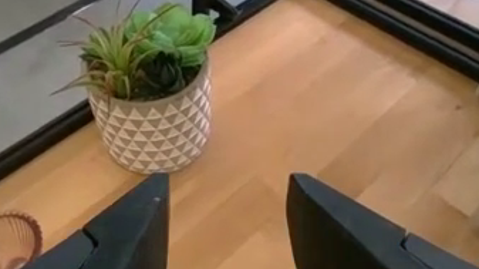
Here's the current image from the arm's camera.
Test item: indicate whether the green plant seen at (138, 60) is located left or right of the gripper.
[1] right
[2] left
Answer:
2
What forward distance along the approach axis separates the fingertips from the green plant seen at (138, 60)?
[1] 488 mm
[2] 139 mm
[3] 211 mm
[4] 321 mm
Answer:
4
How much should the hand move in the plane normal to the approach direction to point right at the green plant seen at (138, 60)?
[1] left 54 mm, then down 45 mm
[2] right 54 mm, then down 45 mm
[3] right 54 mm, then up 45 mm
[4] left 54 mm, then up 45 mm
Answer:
1
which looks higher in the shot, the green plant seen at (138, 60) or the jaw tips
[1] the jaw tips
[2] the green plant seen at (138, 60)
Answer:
2
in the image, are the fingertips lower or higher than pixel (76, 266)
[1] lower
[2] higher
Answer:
2
